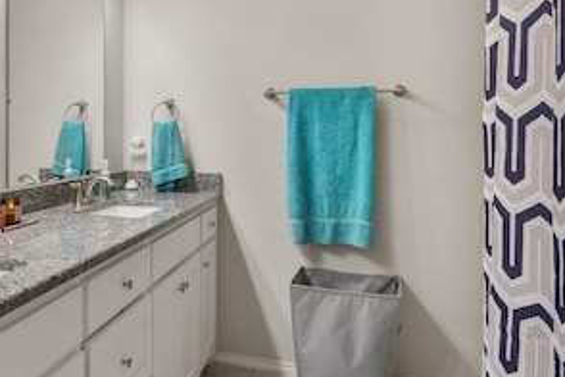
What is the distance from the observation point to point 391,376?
2.36 m

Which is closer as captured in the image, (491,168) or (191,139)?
(491,168)

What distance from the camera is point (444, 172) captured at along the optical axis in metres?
2.49

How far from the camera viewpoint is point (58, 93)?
80.0 inches

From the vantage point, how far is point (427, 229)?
2.52m

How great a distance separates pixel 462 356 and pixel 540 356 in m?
1.40

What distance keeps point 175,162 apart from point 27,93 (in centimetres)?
84

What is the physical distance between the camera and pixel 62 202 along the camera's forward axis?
80.7 inches

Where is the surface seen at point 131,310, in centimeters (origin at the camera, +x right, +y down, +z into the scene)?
(-43, 35, 151)

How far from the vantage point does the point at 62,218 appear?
177 cm

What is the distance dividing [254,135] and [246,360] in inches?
42.3

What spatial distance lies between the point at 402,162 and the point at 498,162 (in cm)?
115

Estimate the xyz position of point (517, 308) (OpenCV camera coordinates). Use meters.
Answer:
(0.46, 0.24, 1.27)

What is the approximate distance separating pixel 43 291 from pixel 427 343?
194 cm

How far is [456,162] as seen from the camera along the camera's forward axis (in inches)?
97.6

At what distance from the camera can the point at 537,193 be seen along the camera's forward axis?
122 cm

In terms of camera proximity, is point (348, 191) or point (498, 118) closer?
point (498, 118)

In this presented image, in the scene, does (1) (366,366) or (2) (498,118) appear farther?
(1) (366,366)

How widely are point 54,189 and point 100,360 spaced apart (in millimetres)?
917

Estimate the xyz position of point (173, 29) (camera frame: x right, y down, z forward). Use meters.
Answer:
(-0.54, -0.79, 2.56)

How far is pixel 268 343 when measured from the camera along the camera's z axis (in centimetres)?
266
